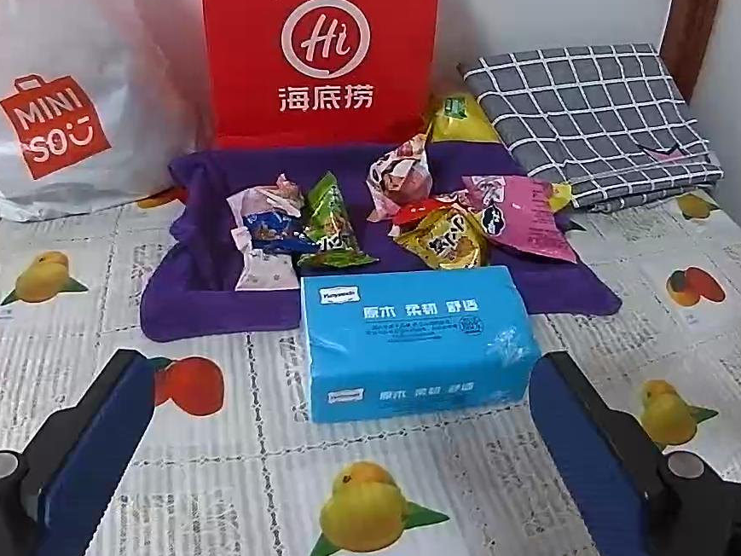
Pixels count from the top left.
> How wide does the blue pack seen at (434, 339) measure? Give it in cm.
9.7 centimeters
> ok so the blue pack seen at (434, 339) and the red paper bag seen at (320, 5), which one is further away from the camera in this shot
The red paper bag
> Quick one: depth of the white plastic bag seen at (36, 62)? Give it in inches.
14.9 inches
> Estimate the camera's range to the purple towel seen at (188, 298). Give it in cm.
37.2 centimeters
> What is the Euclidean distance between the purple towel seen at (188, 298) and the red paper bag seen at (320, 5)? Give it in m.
0.281 meters
